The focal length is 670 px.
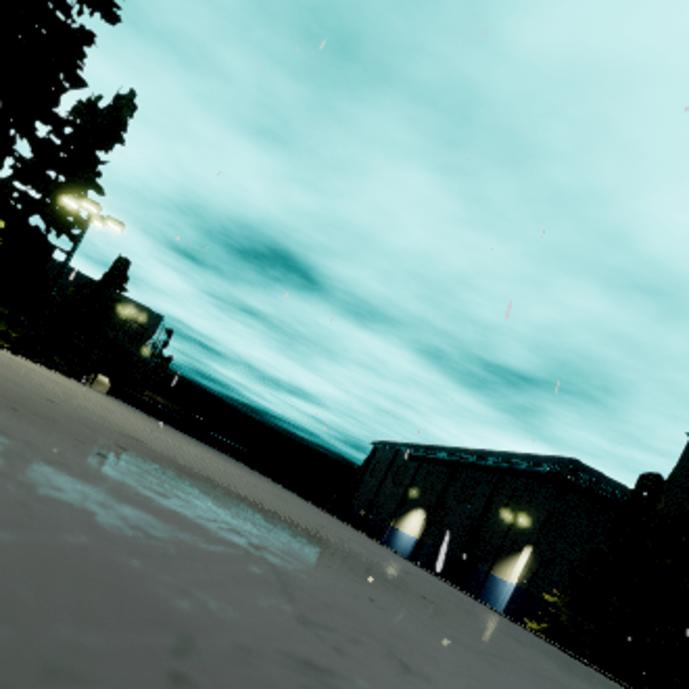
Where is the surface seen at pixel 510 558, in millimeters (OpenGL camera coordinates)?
(13282, -17705, -54932)

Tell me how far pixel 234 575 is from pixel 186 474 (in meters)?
0.80

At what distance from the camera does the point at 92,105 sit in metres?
31.5

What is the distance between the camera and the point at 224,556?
506mm

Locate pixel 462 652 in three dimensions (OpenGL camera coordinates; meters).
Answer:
(0.12, -0.32, -0.68)

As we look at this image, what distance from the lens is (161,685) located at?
195mm

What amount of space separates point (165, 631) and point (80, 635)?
6 centimetres

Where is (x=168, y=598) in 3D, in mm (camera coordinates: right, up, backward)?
(-84, -122, -299)

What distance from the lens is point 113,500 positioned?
498mm

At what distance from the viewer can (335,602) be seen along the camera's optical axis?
22.4 inches

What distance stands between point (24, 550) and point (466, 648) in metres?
0.61

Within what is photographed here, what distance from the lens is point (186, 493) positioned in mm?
853

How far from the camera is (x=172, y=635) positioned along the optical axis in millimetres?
248

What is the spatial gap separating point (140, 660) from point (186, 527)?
1.19ft

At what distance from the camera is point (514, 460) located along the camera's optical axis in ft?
201

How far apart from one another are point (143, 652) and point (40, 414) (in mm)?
783

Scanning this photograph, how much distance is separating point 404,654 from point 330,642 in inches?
4.6

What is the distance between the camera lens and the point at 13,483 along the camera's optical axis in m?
0.37
